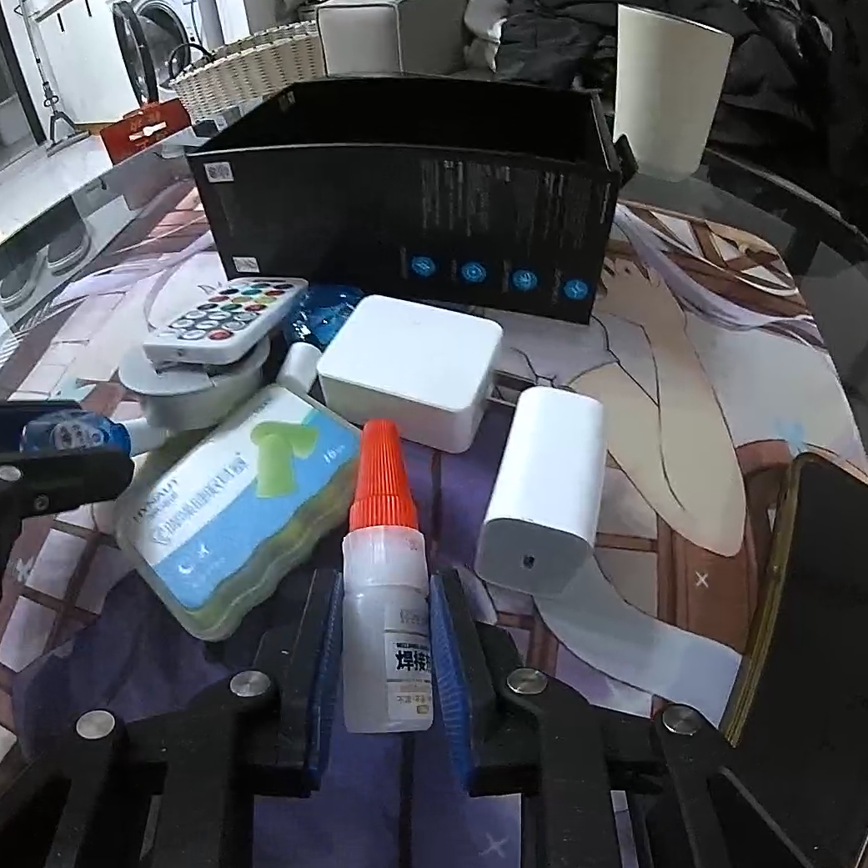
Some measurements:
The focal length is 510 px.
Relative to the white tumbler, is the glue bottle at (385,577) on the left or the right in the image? left
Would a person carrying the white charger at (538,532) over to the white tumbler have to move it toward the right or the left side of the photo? right
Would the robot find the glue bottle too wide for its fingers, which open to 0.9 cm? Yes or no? yes
